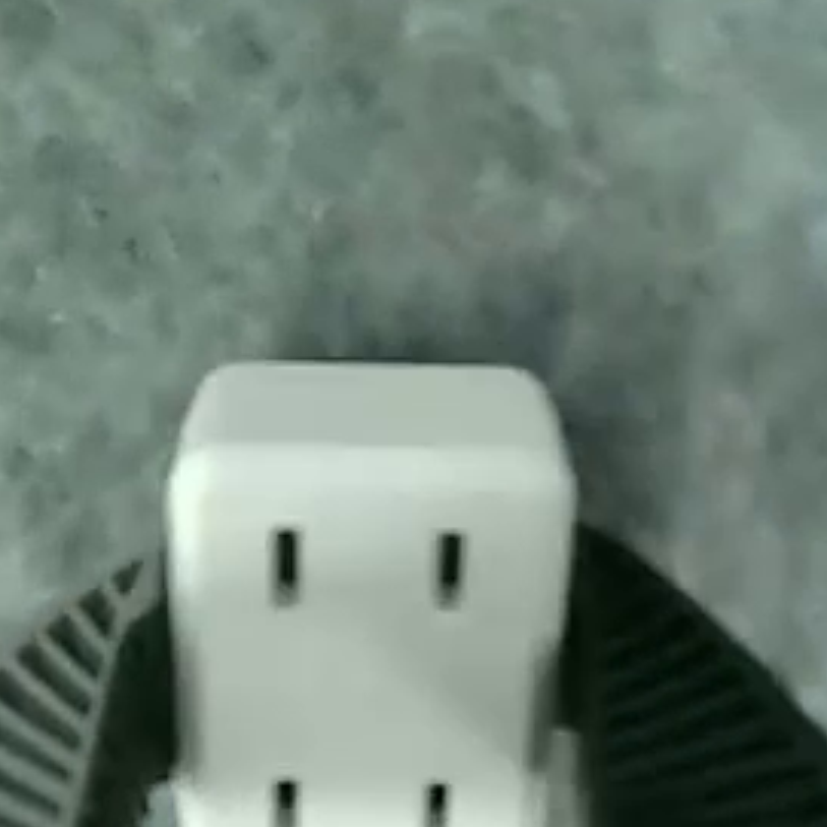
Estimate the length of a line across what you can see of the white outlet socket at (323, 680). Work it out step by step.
True span ~ 2.7 cm
Edges: (175, 680), (556, 680)
Apparent span = 556 - 175 = 381 px
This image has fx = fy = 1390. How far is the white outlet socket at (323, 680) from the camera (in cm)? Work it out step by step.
Distance from the camera = focal length * true span / apparent span = 1390 * 2.7 / 381 = 9.9 cm
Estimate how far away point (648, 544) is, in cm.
12.2
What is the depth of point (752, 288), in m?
0.116
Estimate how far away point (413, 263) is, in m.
0.114
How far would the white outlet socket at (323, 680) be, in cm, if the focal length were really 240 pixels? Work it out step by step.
Distance from the camera = focal length * true span / apparent span = 240 * 2.7 / 381 = 1.7 cm
